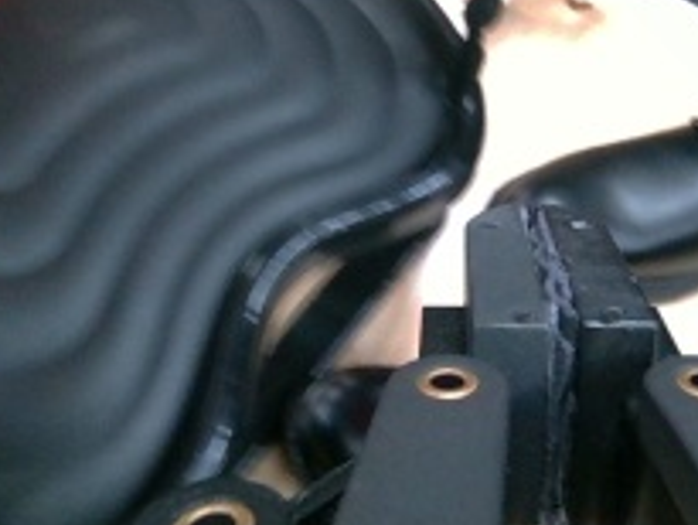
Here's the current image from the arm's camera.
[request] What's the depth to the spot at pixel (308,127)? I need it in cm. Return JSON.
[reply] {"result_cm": 30.2}
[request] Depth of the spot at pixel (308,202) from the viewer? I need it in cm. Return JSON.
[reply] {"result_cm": 28.9}
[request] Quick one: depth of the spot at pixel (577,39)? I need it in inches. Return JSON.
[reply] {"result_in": 19.8}
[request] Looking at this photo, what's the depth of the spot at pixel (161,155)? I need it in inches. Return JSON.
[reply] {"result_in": 10.9}
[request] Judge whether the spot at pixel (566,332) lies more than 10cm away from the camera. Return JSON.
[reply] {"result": false}
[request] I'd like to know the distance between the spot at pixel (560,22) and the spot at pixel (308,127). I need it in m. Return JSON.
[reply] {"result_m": 0.292}
